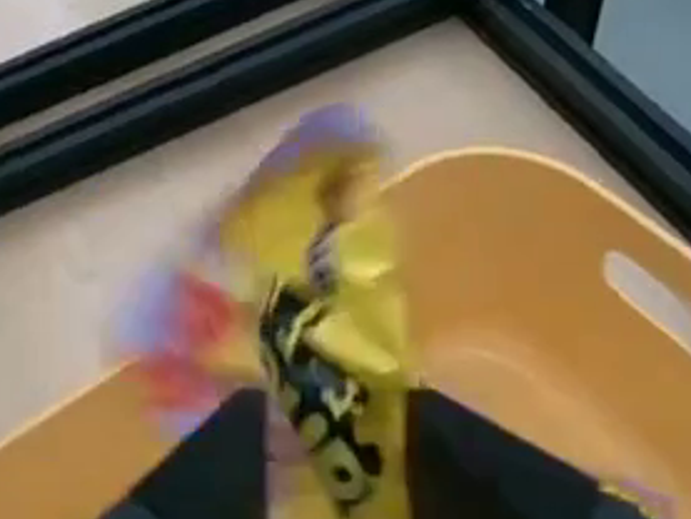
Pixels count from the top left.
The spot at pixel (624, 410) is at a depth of 242 millimetres.
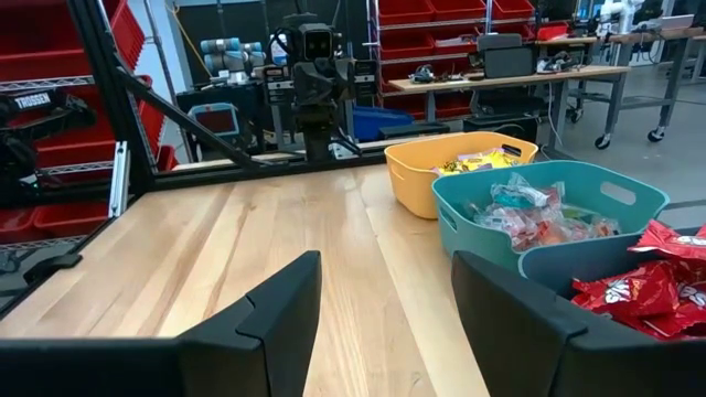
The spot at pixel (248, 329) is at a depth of 60 millimetres.
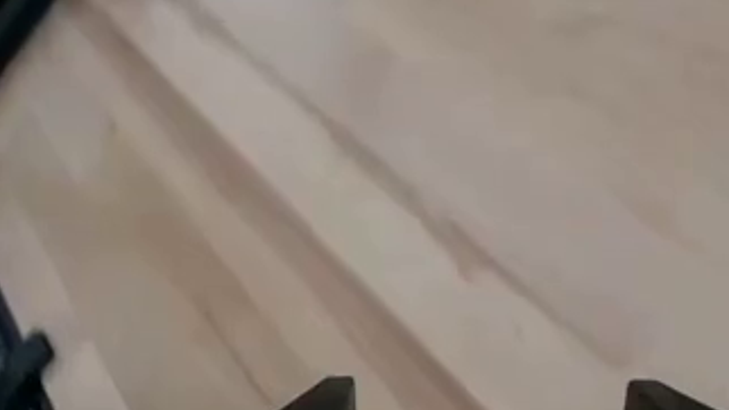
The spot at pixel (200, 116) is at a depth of 456 millimetres.
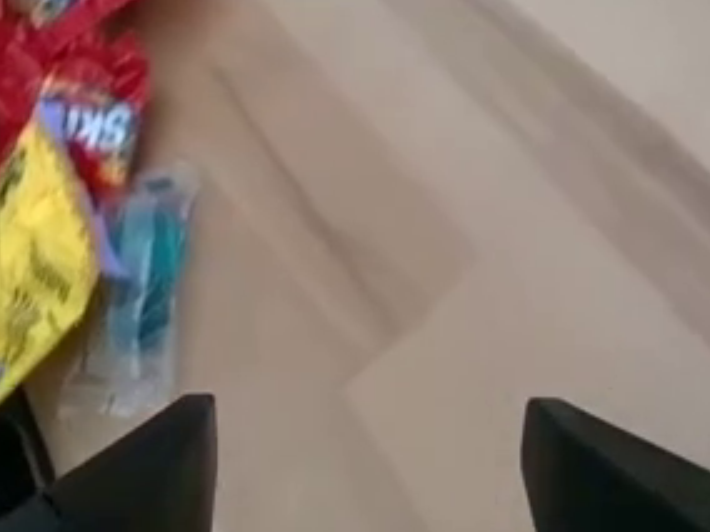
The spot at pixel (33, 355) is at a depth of 224 millimetres.
